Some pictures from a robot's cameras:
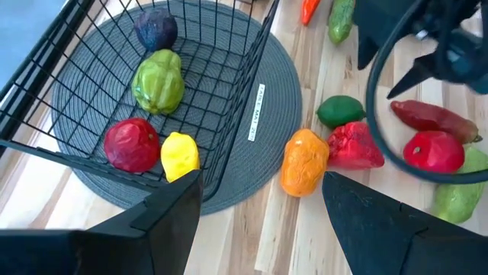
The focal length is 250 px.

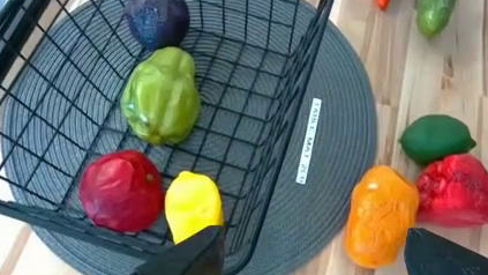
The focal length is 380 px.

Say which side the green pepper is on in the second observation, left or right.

left

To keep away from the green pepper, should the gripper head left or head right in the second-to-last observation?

right

